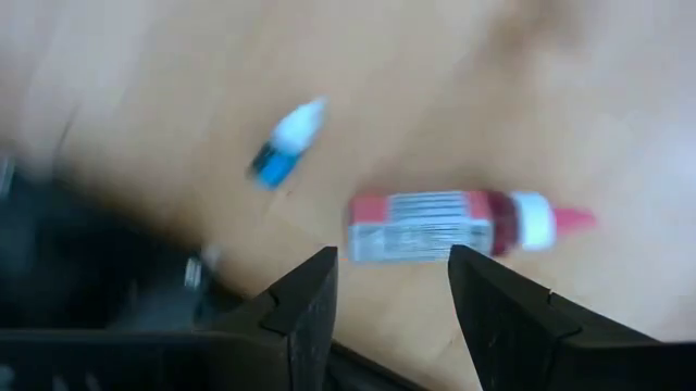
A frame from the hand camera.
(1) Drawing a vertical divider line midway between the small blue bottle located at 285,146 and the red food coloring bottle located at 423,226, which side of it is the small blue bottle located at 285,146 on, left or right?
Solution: left
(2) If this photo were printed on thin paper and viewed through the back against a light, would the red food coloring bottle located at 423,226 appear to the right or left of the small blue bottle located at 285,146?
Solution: left
